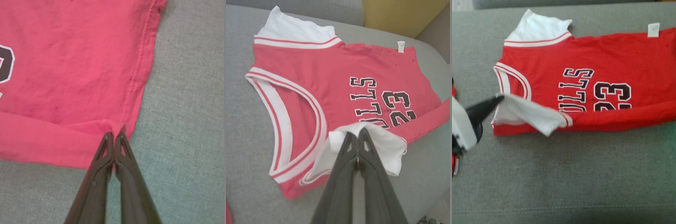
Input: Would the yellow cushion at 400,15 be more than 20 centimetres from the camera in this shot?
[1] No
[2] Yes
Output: [2]
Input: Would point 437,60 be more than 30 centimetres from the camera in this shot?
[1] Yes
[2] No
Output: [1]
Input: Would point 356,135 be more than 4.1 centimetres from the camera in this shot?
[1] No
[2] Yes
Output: [2]
